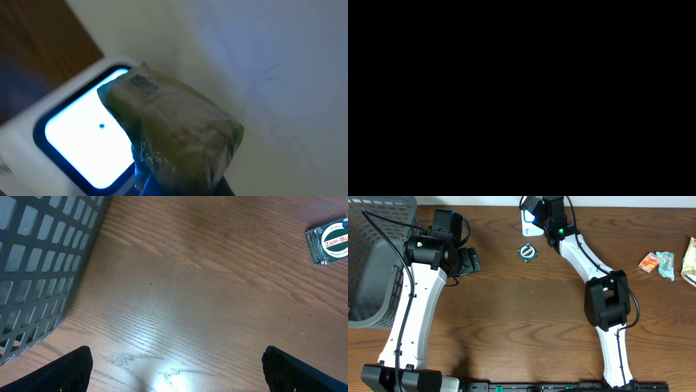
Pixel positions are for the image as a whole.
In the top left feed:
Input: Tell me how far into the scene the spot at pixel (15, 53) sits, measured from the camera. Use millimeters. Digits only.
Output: 206
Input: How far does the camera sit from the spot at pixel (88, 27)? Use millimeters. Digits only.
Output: 255
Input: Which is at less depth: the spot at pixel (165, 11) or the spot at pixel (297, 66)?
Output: spot at pixel (297, 66)
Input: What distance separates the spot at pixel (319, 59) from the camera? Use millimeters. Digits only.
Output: 151
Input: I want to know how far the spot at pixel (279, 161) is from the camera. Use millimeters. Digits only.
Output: 214
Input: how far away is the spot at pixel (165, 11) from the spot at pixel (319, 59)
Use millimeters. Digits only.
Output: 135
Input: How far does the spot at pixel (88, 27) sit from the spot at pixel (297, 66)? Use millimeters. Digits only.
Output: 232
